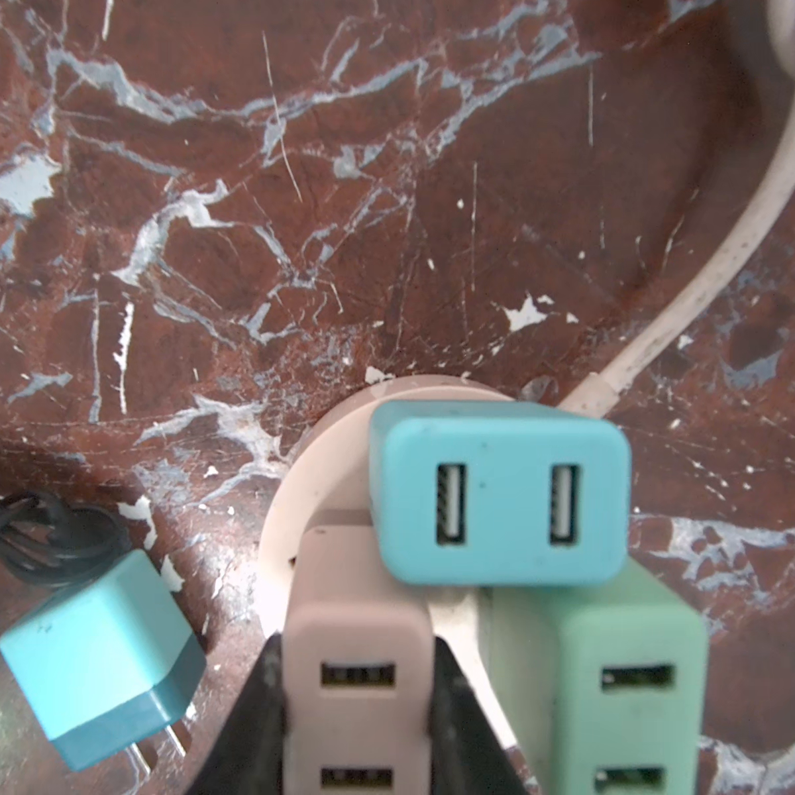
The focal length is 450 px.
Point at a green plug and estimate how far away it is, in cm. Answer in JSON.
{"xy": [626, 674], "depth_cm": 8.1}
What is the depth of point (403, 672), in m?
0.080
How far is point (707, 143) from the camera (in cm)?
13.5
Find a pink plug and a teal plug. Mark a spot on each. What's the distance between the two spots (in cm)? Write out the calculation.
Pink plug: at (358, 661), depth ≈ 8.1 cm
Teal plug: at (498, 489), depth ≈ 8.3 cm
Difference in the image plane ≈ 3.9 cm
Depth difference = 8.3 - 8.1 = 0.2 cm
Distance = √(difference in the image plane² + depth difference²) = √(3.9² + 0.2²) = 3.9 cm
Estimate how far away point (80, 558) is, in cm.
13.0
